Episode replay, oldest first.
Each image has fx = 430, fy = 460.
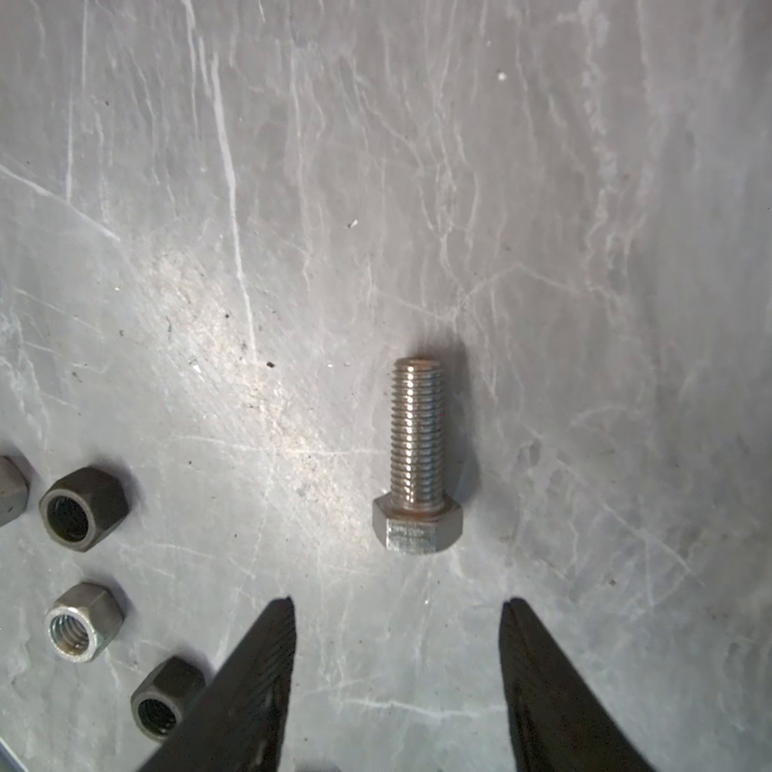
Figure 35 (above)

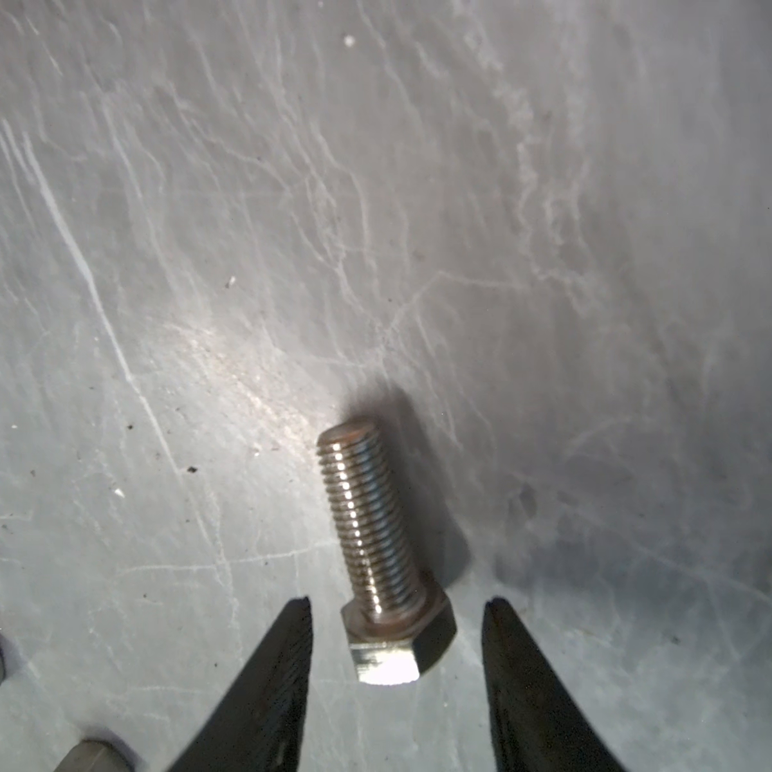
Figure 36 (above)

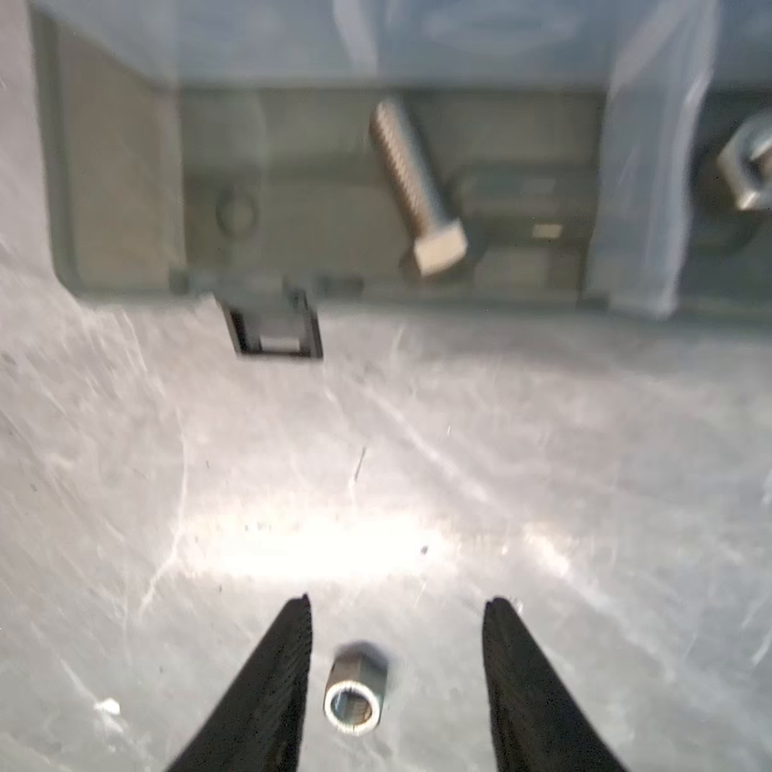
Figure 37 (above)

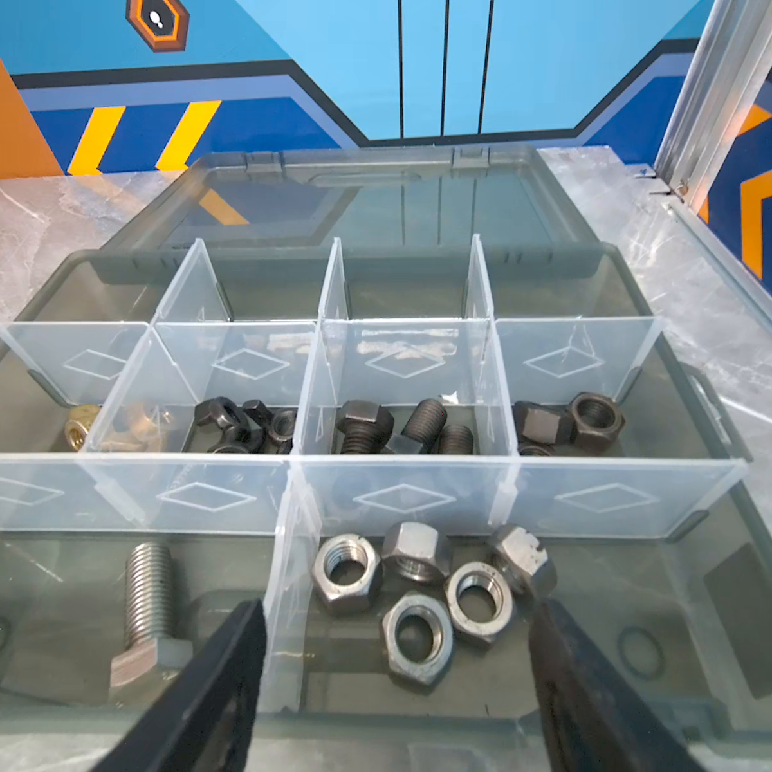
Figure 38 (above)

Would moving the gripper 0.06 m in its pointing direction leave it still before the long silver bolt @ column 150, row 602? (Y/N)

N

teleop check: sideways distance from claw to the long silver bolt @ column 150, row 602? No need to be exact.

0.09 m to the left

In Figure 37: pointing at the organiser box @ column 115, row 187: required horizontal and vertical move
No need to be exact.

0.08 m to the left / 0.08 m up

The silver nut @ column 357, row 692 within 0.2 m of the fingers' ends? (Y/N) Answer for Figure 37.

Y

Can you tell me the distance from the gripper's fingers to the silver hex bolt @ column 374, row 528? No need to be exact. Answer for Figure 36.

approximately 0.02 m

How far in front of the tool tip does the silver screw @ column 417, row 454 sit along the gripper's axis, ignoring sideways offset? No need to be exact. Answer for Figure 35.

approximately 0.04 m

